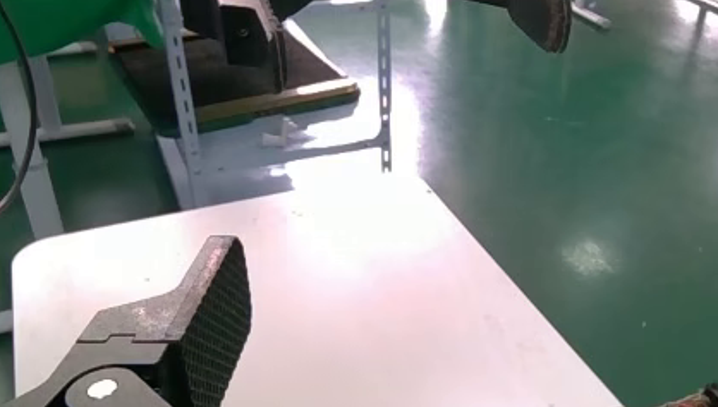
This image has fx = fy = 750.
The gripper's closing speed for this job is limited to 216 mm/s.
How far is pixel (500, 363) located from the white table seen at (294, 306)?
=> Pixel (500, 363) and the white table seen at (294, 306) sit about 0.26 m from each other.
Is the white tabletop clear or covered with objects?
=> Clear of objects
Checking: how far is pixel (303, 167) from my camera right now?
=> The picture puts pixel (303, 167) at a depth of 1.78 m.
Estimate depth: the white table seen at (294, 306).
=> The white table seen at (294, 306) has a depth from the camera of 0.92 m.
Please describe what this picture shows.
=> A dark gripper finger with a textured pad extends over a bare white tabletop, with metal shelving and a glossy green floor behind it.
What distance is pixel (603, 176) from the camera at?
=> Seen from the camera, pixel (603, 176) lies at a depth of 2.33 m.
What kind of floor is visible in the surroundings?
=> The floor is smooth, green and shiny, with bright light reflecting off it.
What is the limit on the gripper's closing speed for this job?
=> 216 mm/s
